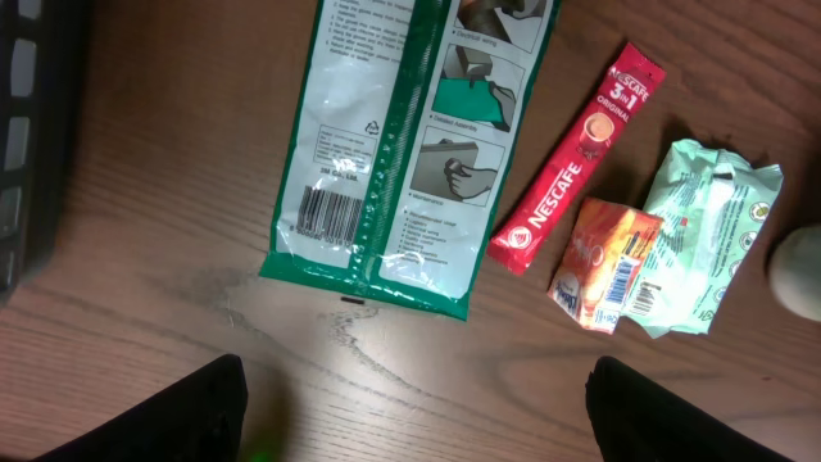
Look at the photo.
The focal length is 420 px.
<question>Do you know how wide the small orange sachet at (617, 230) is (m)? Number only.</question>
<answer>0.046</answer>
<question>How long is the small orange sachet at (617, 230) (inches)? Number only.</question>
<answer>2.8</answer>
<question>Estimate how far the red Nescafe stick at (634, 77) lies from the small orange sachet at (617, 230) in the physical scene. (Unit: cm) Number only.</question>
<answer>9.8</answer>
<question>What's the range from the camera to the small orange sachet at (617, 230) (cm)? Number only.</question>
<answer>23.2</answer>
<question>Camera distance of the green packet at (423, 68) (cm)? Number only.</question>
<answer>23.9</answer>
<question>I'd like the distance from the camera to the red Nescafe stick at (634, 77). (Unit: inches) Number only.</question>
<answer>10.0</answer>
